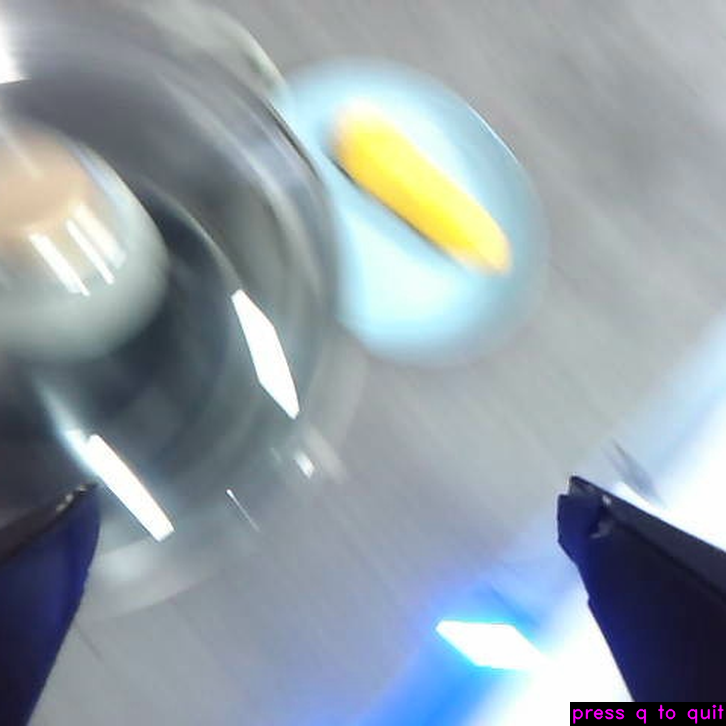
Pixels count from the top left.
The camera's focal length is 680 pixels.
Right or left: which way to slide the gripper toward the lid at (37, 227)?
left
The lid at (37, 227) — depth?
8.4 inches
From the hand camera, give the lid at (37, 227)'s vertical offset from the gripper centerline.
up by 1.4 inches
